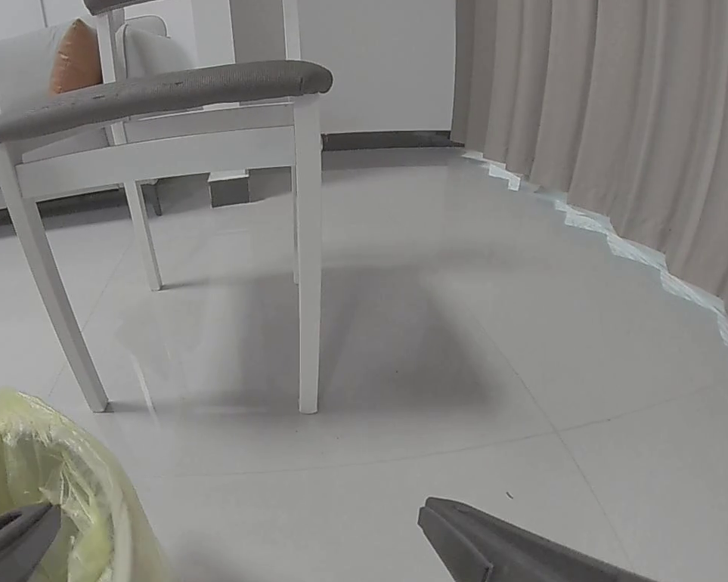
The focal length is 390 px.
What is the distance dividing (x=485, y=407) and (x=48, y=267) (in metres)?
0.650

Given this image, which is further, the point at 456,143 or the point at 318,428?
the point at 456,143

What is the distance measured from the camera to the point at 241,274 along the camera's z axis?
2.928 ft

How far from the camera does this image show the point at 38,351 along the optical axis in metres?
0.587

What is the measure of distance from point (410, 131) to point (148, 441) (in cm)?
207.2

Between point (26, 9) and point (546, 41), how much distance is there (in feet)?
7.418

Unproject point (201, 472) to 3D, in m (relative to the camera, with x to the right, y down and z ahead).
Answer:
(-0.199, 0.238, 0.446)

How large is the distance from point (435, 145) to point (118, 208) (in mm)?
1741

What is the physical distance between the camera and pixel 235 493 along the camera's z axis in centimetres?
43.0

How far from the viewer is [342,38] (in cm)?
178.2

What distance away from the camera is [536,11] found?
4.415 ft

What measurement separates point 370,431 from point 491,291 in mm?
491

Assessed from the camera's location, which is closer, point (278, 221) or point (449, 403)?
point (449, 403)

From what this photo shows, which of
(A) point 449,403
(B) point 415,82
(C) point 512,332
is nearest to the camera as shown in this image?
(A) point 449,403

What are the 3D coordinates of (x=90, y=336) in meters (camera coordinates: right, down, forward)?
(-0.537, 0.090, 0.647)

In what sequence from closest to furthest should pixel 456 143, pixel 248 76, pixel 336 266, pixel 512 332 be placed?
pixel 248 76 → pixel 512 332 → pixel 336 266 → pixel 456 143

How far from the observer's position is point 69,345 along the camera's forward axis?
0.429 m

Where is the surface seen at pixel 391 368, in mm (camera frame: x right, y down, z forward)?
(49, 127, 663)

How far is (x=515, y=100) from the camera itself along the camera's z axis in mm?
1597

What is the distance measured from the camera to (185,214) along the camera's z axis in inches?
48.26

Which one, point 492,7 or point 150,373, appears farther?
point 492,7

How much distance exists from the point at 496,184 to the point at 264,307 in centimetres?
124.3

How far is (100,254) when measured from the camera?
37.62 inches
